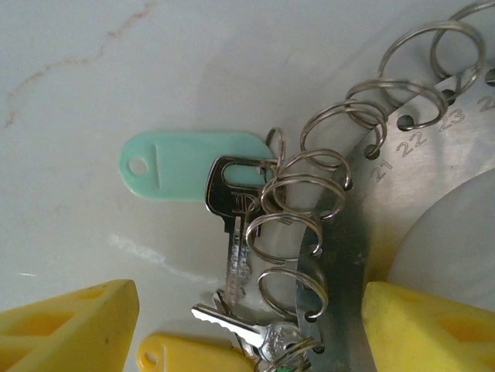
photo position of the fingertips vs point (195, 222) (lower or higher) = lower
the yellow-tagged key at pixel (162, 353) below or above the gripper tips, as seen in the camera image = below
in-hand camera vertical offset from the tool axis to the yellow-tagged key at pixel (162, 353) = down: 3.7 cm
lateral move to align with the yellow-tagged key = left: 3.3 cm
